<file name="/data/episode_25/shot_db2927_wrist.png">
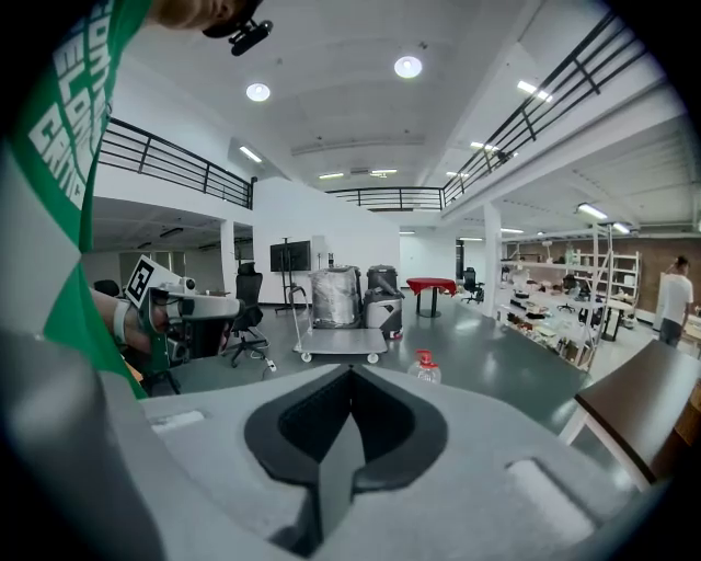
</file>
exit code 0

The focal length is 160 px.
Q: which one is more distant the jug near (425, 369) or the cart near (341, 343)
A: The cart
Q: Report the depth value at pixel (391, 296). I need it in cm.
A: ~235 cm
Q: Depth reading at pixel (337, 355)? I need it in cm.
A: ~201 cm
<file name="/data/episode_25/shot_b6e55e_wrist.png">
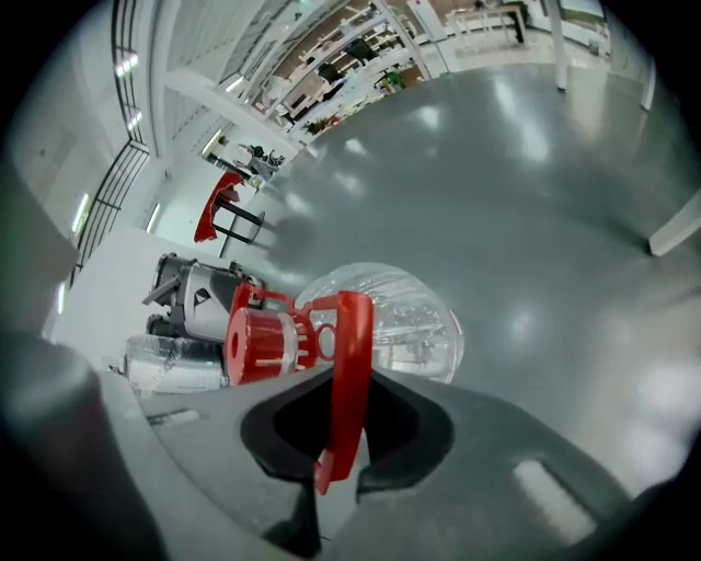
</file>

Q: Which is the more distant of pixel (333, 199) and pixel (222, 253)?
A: Pixel (222, 253)
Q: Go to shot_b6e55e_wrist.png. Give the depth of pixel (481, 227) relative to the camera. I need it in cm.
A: ~46 cm
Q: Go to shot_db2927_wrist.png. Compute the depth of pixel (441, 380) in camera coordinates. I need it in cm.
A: ~139 cm
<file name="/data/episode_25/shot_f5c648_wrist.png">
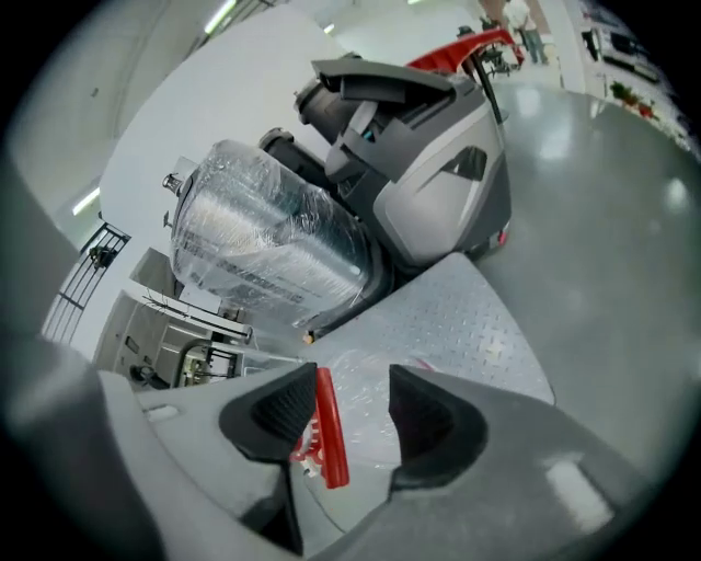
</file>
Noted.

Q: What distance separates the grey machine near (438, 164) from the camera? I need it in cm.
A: ~36 cm
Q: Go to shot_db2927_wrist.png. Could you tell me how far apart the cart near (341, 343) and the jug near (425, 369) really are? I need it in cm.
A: ~115 cm
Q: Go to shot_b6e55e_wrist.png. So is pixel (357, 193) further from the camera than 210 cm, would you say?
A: No
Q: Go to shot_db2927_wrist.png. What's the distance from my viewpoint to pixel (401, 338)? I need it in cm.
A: ~243 cm
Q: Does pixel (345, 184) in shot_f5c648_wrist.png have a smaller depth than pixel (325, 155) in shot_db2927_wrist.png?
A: Yes
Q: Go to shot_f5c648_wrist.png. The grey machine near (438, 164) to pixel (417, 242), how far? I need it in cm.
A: ~29 cm
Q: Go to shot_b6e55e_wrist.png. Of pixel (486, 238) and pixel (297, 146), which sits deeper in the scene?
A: Pixel (297, 146)
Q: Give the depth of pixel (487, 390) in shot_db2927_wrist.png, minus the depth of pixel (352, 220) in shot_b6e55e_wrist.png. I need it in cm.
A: 23 cm
